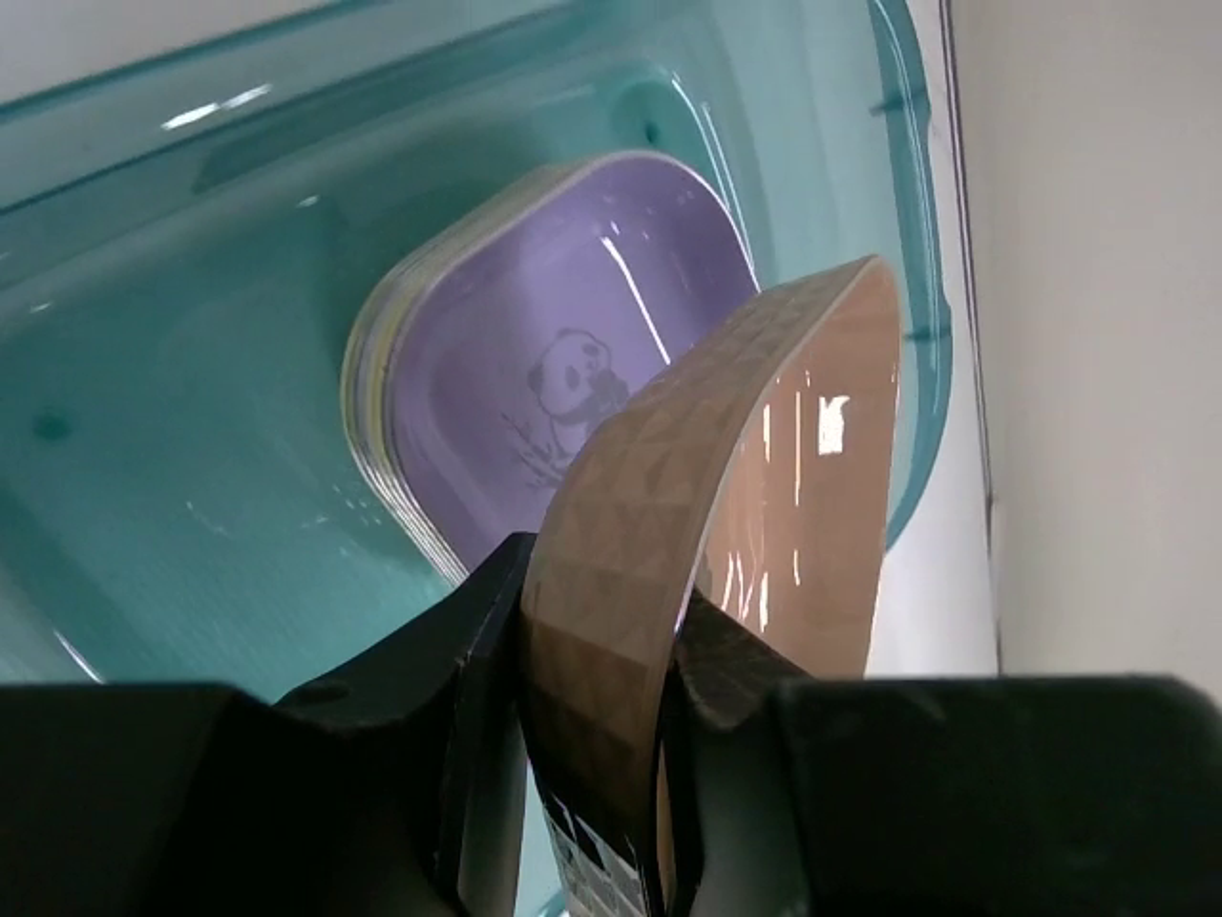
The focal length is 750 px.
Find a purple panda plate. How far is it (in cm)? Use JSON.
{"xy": [554, 325], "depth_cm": 26.8}
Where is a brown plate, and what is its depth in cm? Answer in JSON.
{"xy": [764, 459], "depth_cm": 20.2}
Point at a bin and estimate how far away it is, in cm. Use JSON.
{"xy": [172, 344], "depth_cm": 21.1}
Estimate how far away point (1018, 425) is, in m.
0.56
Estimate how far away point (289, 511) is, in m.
0.24
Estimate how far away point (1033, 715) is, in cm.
3.2
